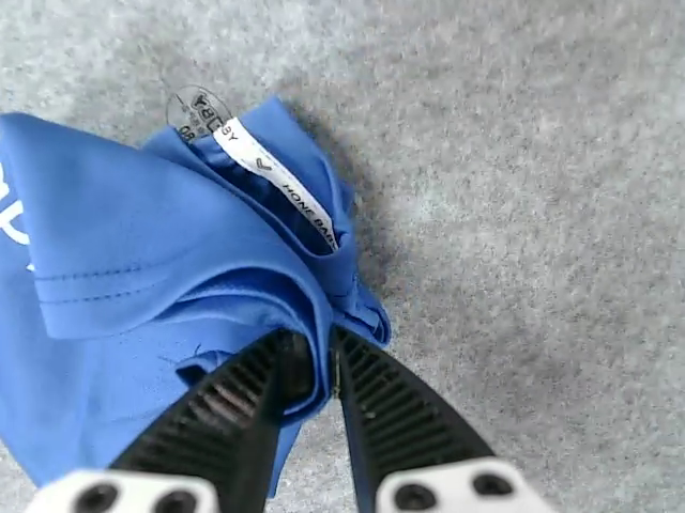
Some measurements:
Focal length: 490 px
Q: What is the distance between the camera and the point at (553,481)?
A: Maybe 21.6 cm.
Q: In terms of depth, which comes first from the camera: the point at (676,106) or the point at (643,418)?
A: Going with the point at (676,106).
Q: Which is farther out, the point at (517,252) or the point at (257,137)?
A: Looks like the point at (517,252).
Q: Range to the point at (643,203)?
A: The camera is 18.2 cm from the point at (643,203).
